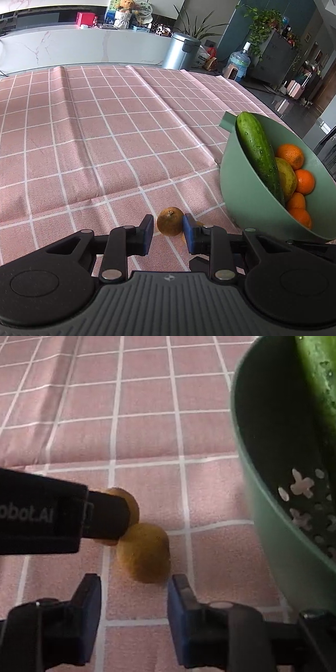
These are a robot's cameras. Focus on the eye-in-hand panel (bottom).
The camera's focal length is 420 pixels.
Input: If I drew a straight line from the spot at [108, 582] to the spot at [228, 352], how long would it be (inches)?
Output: ~8.3 inches
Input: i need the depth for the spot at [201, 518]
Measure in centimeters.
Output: ~20.8 centimeters
